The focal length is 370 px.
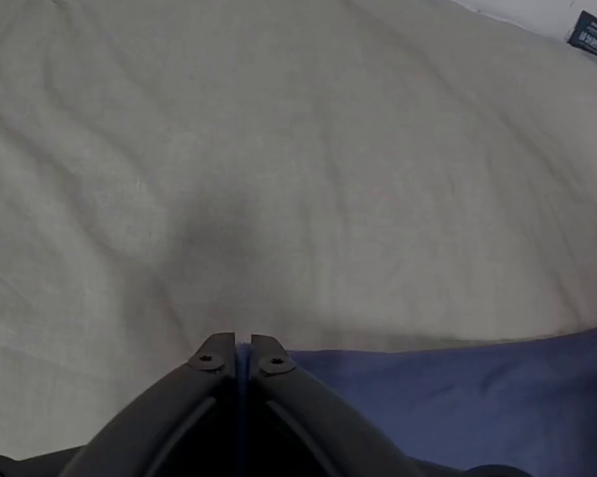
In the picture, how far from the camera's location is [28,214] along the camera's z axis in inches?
7.92

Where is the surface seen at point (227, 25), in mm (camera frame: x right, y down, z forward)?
(-81, -255, 384)

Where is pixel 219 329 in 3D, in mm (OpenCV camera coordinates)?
(-43, 52, 200)

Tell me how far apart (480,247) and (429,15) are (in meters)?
0.50

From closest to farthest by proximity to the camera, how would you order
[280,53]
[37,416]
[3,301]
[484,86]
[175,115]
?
[37,416]
[3,301]
[175,115]
[280,53]
[484,86]

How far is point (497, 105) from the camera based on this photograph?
0.41 meters

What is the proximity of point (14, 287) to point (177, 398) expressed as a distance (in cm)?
17.4

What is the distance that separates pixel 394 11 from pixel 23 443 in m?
0.70

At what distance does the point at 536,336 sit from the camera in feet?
0.80

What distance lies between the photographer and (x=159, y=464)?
56 millimetres

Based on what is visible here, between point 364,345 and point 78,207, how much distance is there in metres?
0.20

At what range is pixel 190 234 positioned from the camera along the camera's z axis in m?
0.23

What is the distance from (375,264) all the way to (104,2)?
18.37 inches

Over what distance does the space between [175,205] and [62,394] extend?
0.14 metres

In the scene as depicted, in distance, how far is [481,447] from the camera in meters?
0.19

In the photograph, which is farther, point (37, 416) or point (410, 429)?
point (410, 429)

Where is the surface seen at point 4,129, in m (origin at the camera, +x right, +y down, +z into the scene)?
(-0.242, -0.082, 0.228)

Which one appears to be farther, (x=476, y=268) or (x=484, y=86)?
(x=484, y=86)

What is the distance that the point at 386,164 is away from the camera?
0.989 ft

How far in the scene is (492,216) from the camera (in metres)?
0.30

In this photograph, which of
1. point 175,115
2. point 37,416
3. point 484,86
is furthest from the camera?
point 484,86

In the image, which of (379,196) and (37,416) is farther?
(379,196)

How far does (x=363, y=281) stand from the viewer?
237 millimetres
